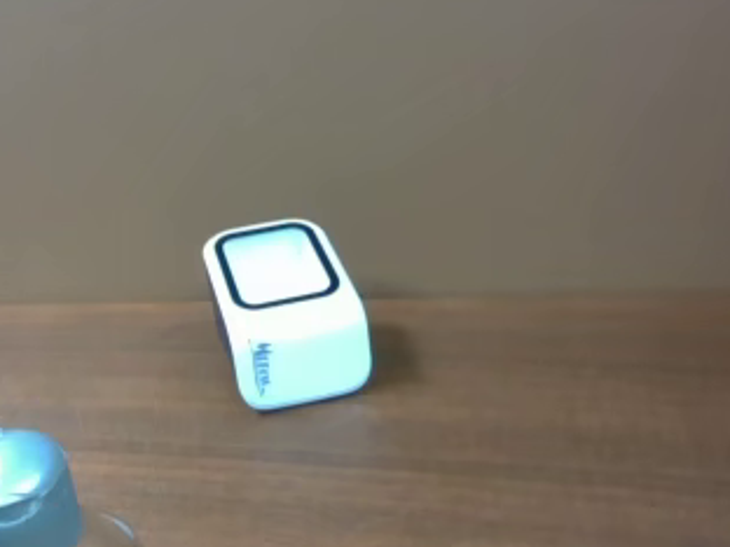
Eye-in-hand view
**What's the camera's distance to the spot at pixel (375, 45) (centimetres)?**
57.0 cm

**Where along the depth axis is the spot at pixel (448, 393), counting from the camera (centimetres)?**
50.3 cm

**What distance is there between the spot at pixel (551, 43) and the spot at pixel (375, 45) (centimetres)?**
11.8 cm

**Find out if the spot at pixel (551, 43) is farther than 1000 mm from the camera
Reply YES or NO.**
NO

